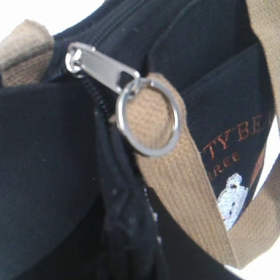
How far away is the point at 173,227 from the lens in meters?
0.087

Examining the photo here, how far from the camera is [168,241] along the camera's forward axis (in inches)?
3.13

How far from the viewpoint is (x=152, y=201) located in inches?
4.03

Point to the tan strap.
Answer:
[180,181]

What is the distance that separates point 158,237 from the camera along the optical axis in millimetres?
81

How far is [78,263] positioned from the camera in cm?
6.8

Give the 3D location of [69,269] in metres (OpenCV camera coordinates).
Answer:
(-0.016, 0.029, 0.065)

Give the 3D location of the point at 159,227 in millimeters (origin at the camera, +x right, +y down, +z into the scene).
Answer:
(6, 26, 87)

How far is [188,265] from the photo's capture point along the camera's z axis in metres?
0.069

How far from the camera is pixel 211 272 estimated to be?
6.7 cm

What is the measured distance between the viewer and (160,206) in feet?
0.329
